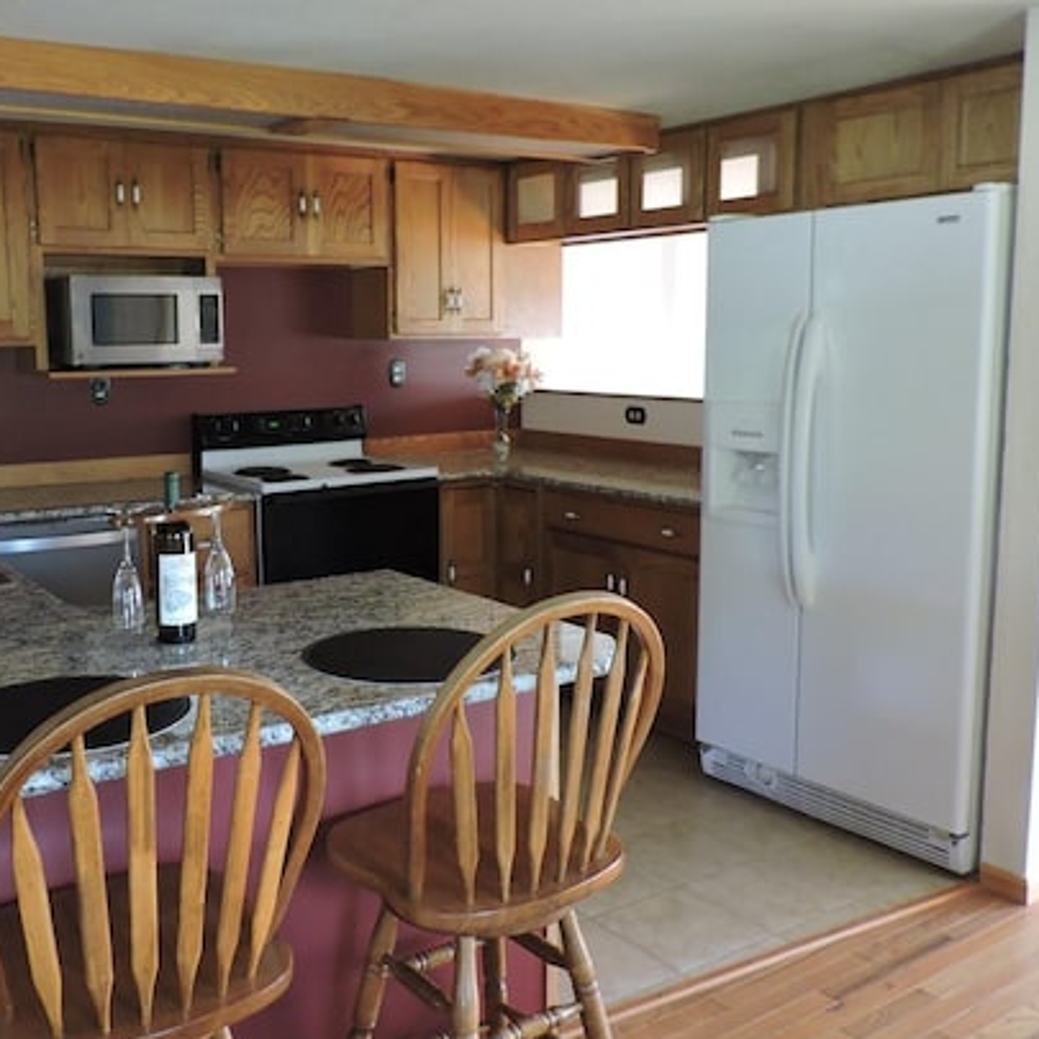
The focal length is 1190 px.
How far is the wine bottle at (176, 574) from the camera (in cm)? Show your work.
Opposite edges: (173, 519), (179, 645)
Actual span ≈ 21.5 cm
Span in the image = √((179 − 173)² + (645 − 519)²) = 126 px
Distance = focal length × actual span / span in the image = 1190 × 21.5 / 126 = 203.1 cm
